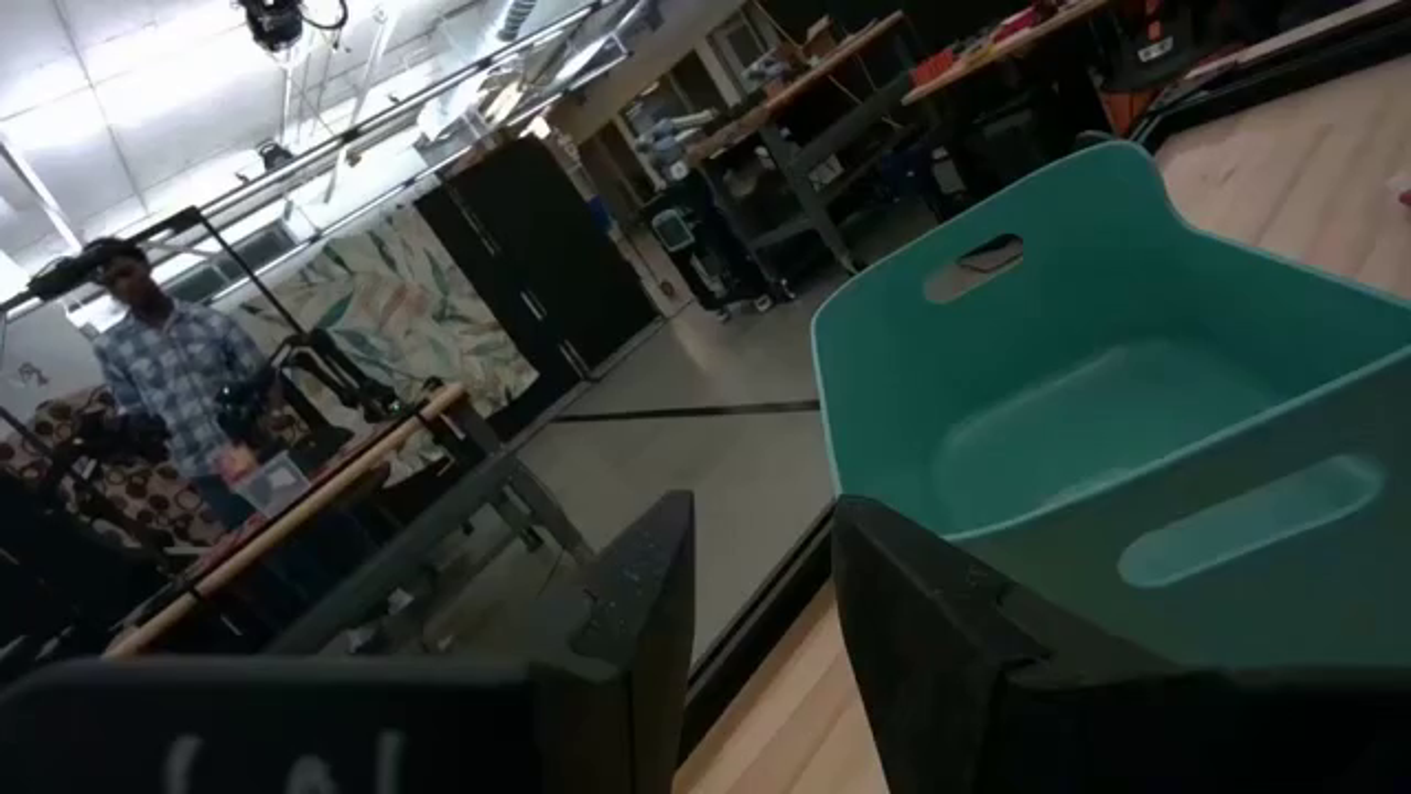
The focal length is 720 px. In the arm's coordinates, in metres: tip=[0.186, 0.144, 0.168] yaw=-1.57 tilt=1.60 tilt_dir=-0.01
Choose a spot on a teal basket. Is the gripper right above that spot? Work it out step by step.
Teal basket: at (1114, 393)
Going straight down, the gripper lands: below the picture
Error right in the picture ≈ 0.145 m
Error up in the picture ≈ 0.269 m
Picture right, in the arm's axes = (cos(yaw), sin(yaw)) = (cos(-1.57), sin(-1.57)) = (0.001, -1.000)
Picture up, in the arm's axes = (-sin(yaw), cos(yaw)) = (1.000, 0.001)
Move = error right × picture right + error up × picture up = 0.145 × (0.001, -1.000) + 0.269 × (1.000, 0.001) = (0.269, -0.145) m
New position = tip + move = (0.186, 0.144) + (0.269, -0.145) = (0.455, -0.001) m
Distance to move = √(0.269² + (-0.145)²) = 0.306 m
Lined up (within 0.02 m)? 0.306 ≥ 0.02, so no
